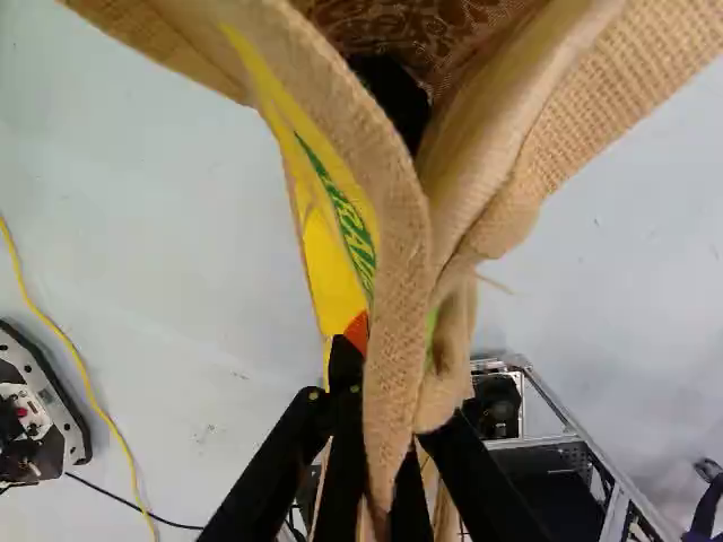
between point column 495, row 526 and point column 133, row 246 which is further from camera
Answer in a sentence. Comparing point column 133, row 246 and point column 495, row 526, the more distant object is point column 133, row 246.
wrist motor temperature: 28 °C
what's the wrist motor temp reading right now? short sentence The wrist motor is at 28 °C.
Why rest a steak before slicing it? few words So it keeps its juices
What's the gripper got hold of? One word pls Bag
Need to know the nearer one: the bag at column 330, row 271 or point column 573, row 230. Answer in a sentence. Of point column 573, row 230 and the bag at column 330, row 271, the one nearer the lens is the bag at column 330, row 271.
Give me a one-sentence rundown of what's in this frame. A black gripper has hold of a tan woven bag with yellow and green printing, above a pale floor with some robot hardware, a metal frame and a yellow cable around it.
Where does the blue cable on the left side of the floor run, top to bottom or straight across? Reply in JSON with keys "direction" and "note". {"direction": "top to bottom", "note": "the cable is yellow, not blue"}
